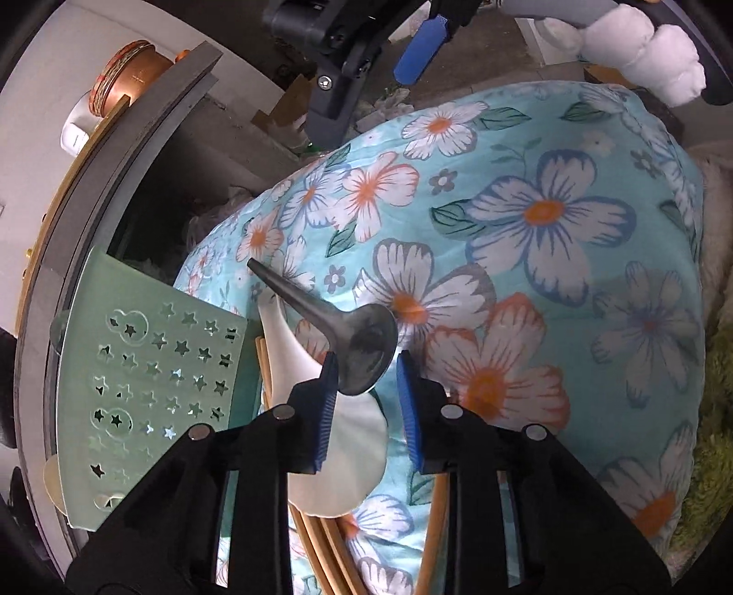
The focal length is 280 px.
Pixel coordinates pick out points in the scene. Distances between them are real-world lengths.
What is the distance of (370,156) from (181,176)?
69.1 centimetres

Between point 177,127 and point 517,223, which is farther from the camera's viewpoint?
point 177,127

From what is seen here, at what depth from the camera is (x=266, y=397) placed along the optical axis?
6.19 inches

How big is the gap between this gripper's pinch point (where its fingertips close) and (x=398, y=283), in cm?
4.1

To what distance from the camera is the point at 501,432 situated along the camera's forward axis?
69mm

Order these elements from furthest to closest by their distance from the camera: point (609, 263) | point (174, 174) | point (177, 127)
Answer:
point (174, 174) → point (177, 127) → point (609, 263)

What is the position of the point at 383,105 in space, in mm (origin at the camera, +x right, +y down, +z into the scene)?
(79, -952, 1219)

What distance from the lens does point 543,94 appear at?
108 millimetres

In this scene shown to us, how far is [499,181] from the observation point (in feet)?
0.369

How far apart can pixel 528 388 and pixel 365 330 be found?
0.243ft

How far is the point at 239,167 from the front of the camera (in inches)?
22.18

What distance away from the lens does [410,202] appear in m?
0.145

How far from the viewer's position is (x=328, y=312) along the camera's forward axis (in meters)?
0.146

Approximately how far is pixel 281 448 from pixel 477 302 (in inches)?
3.35

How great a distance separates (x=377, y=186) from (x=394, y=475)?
0.519ft

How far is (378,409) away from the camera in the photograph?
115 mm

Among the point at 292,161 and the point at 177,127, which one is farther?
the point at 292,161

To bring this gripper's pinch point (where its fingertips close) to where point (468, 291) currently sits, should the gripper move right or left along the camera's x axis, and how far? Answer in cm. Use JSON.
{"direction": "right", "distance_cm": 4.0}

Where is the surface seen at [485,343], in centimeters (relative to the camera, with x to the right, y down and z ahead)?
(4.3, 1.9, 9.5)

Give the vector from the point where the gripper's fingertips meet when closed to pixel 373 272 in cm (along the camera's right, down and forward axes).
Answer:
(0.3, -4.5, 1.4)

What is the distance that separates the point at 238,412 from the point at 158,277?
0.483 metres

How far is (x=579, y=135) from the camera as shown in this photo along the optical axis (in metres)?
0.088

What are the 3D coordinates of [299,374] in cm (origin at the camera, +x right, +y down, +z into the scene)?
(-3.7, 4.5, 14.4)

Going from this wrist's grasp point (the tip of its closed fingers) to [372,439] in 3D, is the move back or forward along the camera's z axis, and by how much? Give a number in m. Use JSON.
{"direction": "back", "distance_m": 0.022}

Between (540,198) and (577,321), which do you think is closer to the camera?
(577,321)

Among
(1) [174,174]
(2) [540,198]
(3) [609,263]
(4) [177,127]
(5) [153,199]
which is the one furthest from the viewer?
(5) [153,199]

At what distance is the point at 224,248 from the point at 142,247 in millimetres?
721
